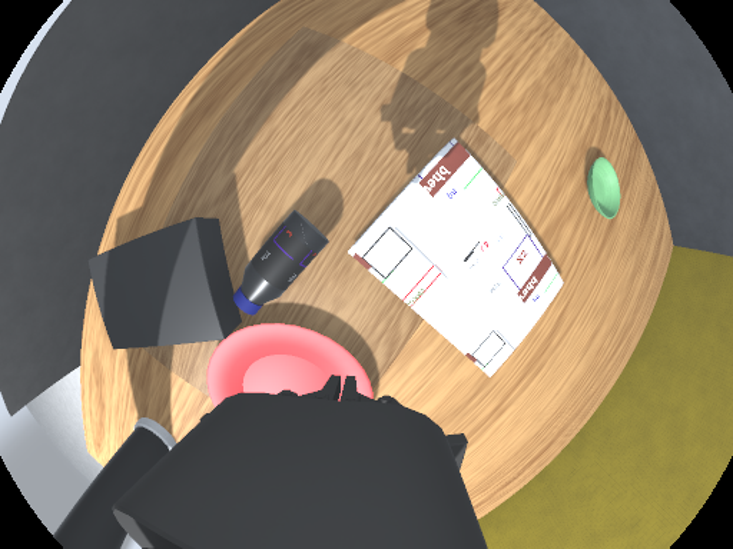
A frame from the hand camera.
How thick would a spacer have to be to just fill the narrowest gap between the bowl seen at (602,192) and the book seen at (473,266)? 5.1 inches
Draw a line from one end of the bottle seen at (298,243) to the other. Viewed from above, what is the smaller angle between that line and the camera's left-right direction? 46°
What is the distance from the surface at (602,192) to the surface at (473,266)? 12.0 inches
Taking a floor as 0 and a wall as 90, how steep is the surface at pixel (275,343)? 20°
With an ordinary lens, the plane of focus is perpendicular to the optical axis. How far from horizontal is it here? 12°
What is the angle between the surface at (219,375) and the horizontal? 20°
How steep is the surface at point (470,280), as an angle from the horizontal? 0°
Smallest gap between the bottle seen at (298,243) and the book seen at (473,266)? 0.9 inches
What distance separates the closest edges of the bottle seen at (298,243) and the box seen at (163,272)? 0.4 inches
